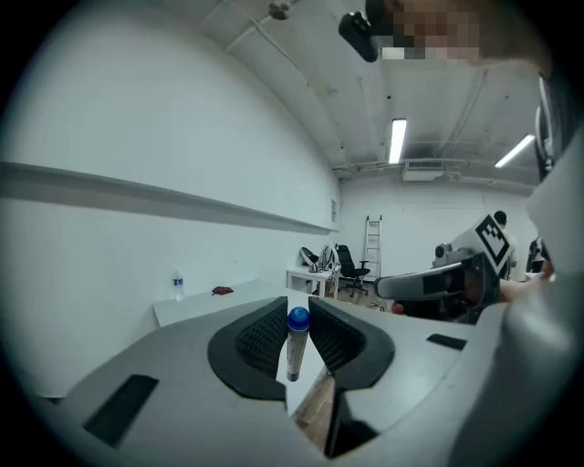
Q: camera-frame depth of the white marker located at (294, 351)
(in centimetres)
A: 10.1 cm from the camera.
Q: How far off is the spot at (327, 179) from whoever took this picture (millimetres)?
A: Approximately 2862 mm.
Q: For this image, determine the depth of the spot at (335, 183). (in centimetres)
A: 346.5 cm, roughly.
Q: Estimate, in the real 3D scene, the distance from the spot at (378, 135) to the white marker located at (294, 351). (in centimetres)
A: Around 306.1 cm, point to point.
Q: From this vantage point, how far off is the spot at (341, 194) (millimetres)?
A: Approximately 4029 mm.
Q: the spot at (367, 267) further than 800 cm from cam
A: no
